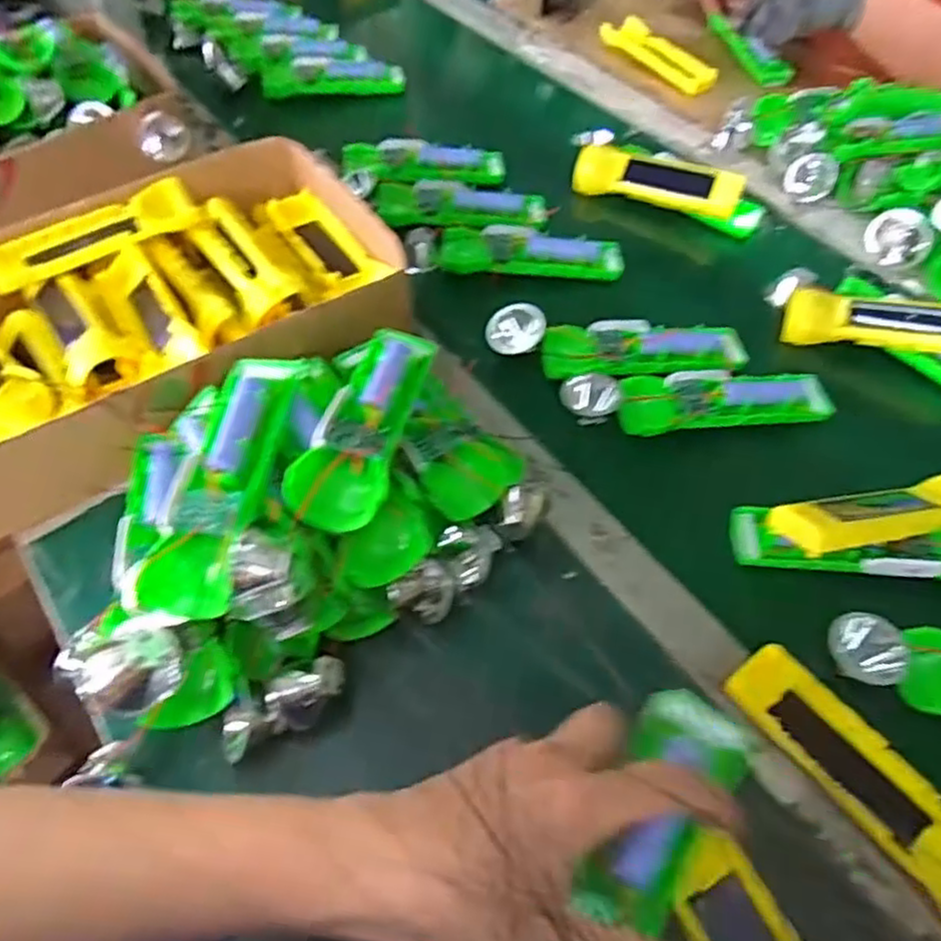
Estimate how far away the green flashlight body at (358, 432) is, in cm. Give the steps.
Edge pixels: (427, 339), (307, 526)
Real size ≈ 13.5 cm
Apparent size = √((427 - 307)² + (526 - 339)²) = 222 px
Focal length ≈ 690 px
Depth = focal length · real size / apparent size = 690 · 13.5 / 222 = 42.0 cm
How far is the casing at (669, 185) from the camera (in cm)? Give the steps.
Edge pixels: (573, 165), (742, 195)
Real size ≈ 17.2 cm
Apparent size = √((742 - 573)² + (195 - 165)²) = 172 px
Depth = focal length · real size / apparent size = 690 · 17.2 / 172 = 69.0 cm
